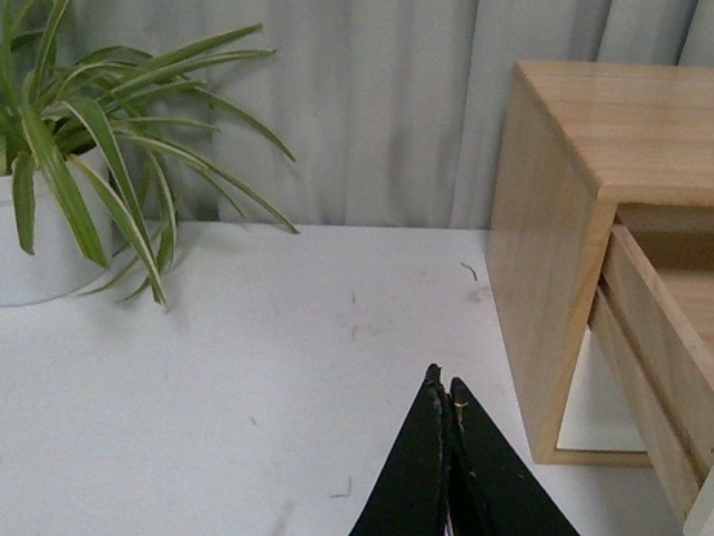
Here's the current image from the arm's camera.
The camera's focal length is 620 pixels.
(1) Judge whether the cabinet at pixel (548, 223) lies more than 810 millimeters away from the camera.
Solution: nope
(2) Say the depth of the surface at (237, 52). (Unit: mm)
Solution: 581 millimeters
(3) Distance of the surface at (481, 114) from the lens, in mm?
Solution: 599 millimeters
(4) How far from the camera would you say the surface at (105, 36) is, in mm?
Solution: 586 millimeters
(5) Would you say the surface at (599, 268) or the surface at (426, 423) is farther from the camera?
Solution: the surface at (599, 268)
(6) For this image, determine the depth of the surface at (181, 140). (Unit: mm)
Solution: 634 millimeters
